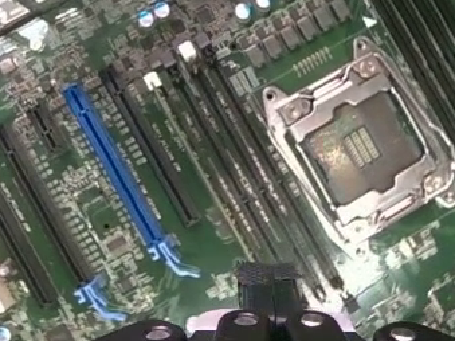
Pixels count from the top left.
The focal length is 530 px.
Q: Quick one: is the CPU socket seen at [365, 149] under 200mm wide? Answer in JSON.
A: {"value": true}
